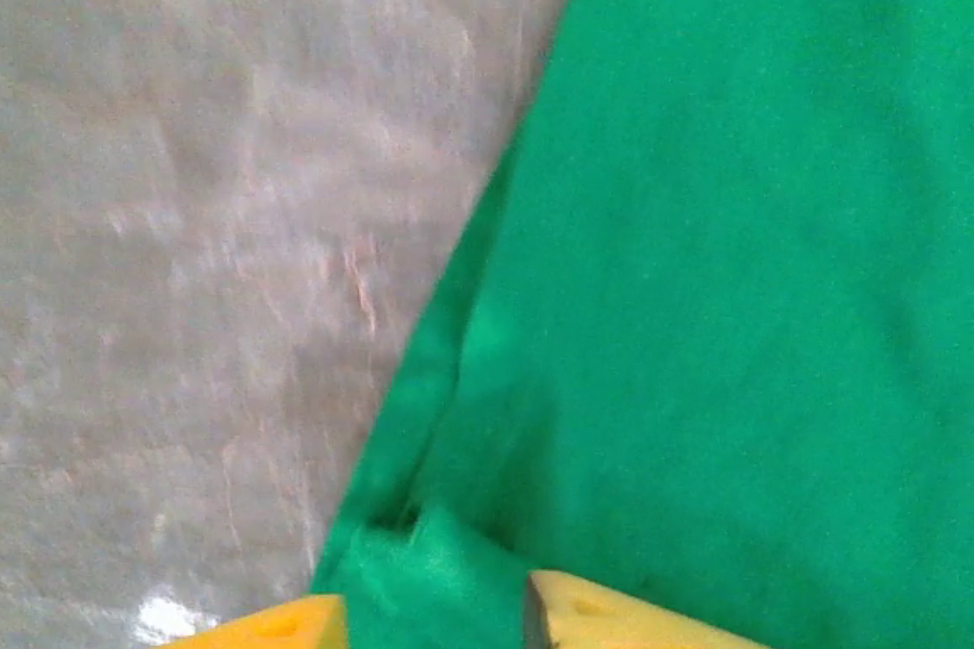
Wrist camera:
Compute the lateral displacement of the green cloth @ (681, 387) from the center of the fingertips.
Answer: That's 6.4 centimeters right.
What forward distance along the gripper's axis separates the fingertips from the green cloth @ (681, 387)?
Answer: I'd say 8.3 centimeters.
